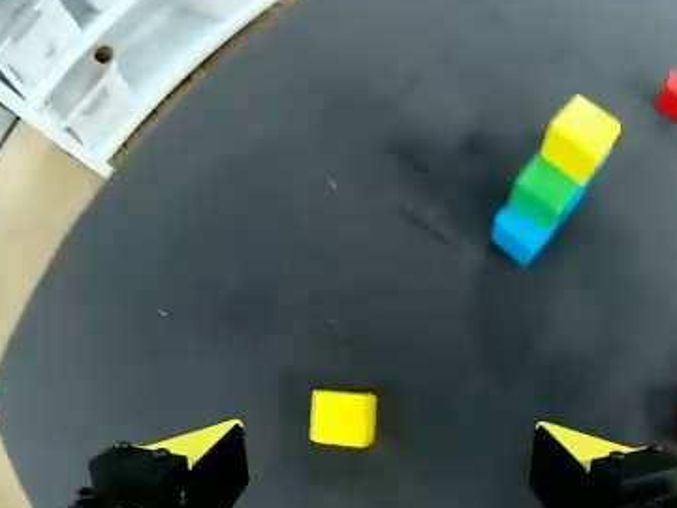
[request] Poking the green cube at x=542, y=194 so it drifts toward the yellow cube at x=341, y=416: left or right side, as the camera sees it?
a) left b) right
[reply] b
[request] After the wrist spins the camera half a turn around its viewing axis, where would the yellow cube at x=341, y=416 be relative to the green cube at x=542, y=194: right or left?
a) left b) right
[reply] b
